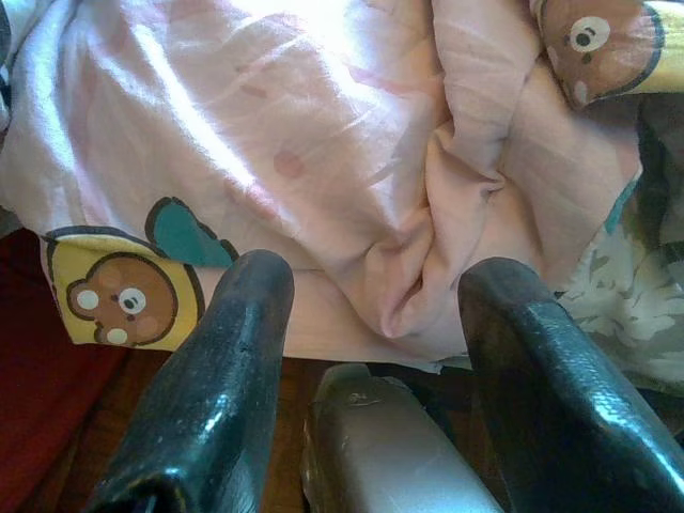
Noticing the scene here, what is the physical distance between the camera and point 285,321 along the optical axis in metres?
0.10

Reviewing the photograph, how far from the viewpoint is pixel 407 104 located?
0.615ft

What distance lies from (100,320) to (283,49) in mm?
155

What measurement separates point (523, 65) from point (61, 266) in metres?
0.22

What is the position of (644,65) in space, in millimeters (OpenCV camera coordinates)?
(99, -63, 140)

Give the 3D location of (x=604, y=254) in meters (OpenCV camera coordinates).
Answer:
(0.141, -0.001, 0.231)

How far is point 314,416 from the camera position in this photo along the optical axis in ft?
0.91

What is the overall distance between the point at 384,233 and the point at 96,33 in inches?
6.09

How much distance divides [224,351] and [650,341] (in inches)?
11.70

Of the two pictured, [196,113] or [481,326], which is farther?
[196,113]

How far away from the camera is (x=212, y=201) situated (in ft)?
0.66

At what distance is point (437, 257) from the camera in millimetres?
190

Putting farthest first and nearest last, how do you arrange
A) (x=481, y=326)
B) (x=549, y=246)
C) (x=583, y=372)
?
(x=549, y=246), (x=481, y=326), (x=583, y=372)

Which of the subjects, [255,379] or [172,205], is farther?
[172,205]

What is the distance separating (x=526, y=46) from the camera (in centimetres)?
16.5

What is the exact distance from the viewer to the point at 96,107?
189 millimetres

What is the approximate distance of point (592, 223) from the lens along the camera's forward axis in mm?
166

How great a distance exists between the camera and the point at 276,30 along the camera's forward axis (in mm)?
190

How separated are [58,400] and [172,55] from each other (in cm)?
44.9

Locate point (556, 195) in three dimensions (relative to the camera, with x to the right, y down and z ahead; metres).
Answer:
(0.083, -0.024, 0.166)

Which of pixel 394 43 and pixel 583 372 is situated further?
pixel 394 43

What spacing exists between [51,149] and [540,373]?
8.36 inches

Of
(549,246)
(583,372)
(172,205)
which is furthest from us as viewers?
(172,205)
